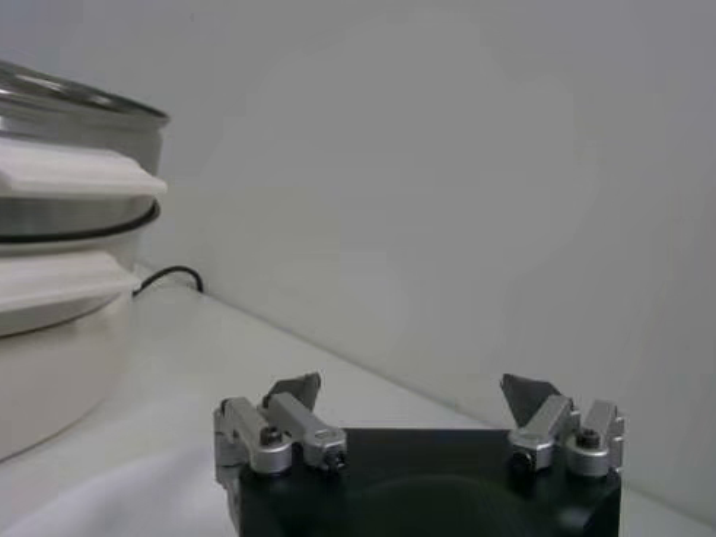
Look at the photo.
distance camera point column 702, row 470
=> 39.8 cm
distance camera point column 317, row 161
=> 53.1 cm
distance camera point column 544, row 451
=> 14.4 cm
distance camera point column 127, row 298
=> 35.8 cm
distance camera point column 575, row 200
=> 41.2 cm
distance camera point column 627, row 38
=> 37.9 cm
